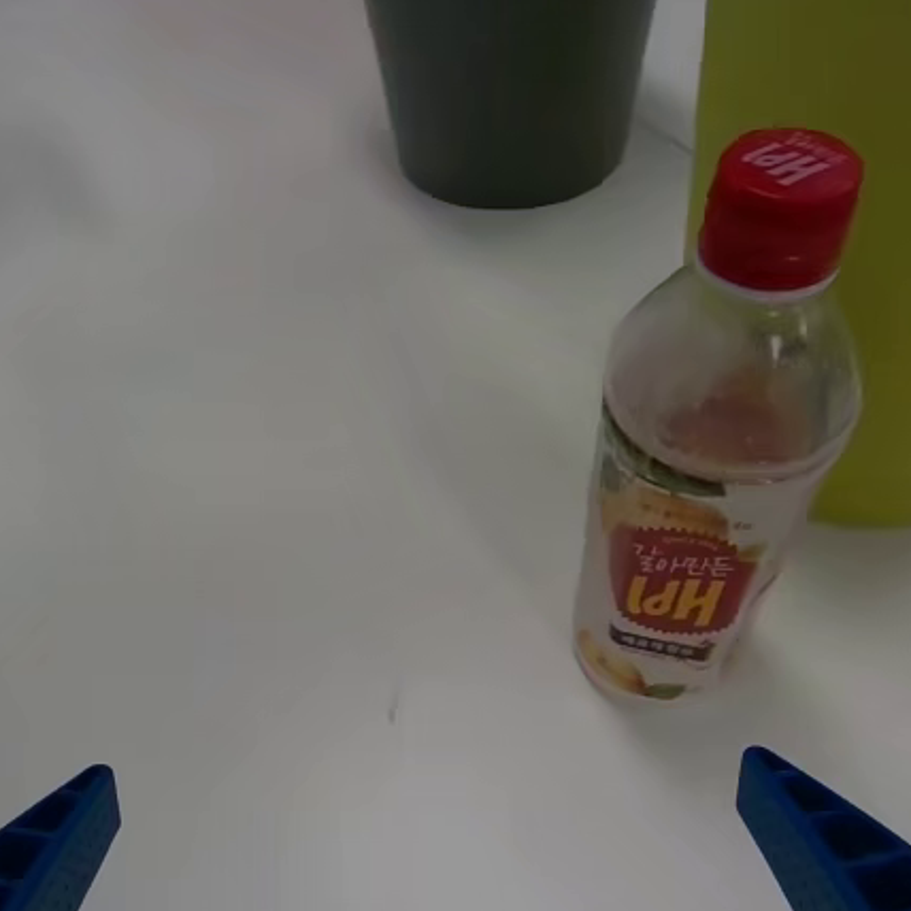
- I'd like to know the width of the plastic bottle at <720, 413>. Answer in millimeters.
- around 62 millimeters
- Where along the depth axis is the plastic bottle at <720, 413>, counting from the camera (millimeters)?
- around 204 millimeters
